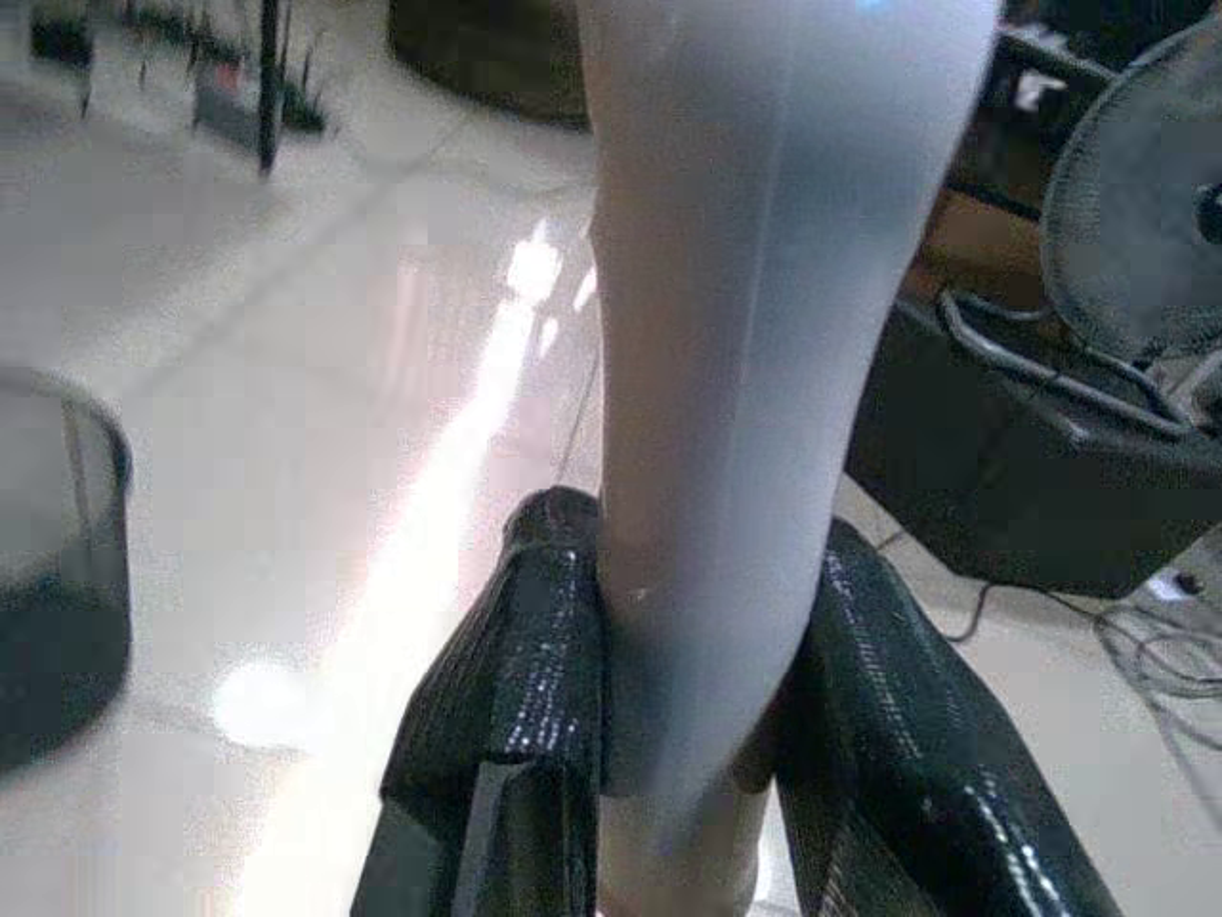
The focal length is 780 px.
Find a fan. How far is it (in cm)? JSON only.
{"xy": [1135, 182], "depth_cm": 95.0}
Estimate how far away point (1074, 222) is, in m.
0.984
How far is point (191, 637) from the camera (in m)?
0.718
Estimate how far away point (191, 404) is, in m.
0.909
